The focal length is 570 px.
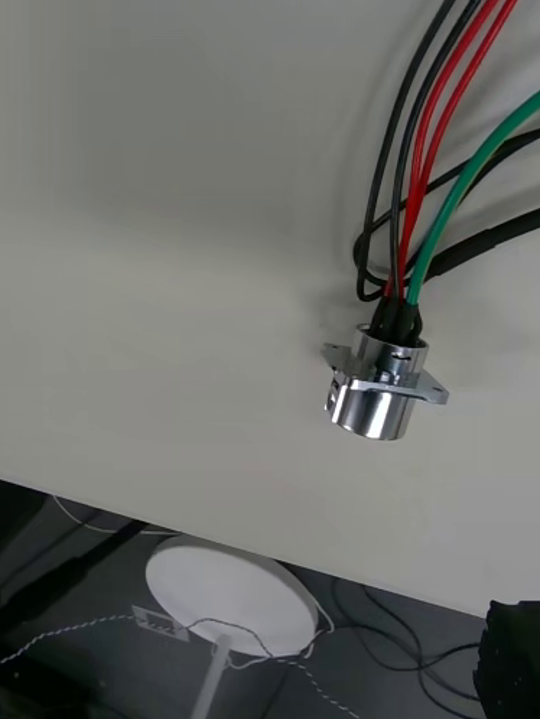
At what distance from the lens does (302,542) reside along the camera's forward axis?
260 millimetres

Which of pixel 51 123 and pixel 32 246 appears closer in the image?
pixel 51 123

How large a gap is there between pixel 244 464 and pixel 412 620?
117mm

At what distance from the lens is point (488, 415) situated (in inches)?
7.54

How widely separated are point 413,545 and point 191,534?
111 mm

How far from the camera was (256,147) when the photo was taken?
16.4 centimetres

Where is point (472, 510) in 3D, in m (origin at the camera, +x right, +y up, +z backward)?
(0.077, -0.058, -0.218)

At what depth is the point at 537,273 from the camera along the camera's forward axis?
161mm

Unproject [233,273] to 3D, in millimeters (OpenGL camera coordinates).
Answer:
(-12, 29, -190)

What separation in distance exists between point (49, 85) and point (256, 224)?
0.076 m

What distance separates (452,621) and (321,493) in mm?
94

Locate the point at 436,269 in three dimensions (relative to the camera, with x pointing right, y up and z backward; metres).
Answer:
(0.048, 0.026, -0.165)

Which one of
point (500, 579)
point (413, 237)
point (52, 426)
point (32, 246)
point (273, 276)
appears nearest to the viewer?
point (413, 237)

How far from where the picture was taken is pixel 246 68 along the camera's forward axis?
0.500ft

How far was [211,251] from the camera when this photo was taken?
187mm

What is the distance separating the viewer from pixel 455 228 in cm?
16.1

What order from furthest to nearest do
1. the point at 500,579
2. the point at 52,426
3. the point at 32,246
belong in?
the point at 52,426, the point at 500,579, the point at 32,246

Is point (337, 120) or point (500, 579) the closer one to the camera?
point (337, 120)

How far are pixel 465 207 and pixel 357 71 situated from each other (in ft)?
0.150

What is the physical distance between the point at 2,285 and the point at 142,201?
8.0 cm

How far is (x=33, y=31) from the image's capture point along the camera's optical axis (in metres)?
0.162

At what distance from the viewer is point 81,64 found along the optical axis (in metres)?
0.164

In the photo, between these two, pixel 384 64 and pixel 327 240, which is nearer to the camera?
pixel 384 64
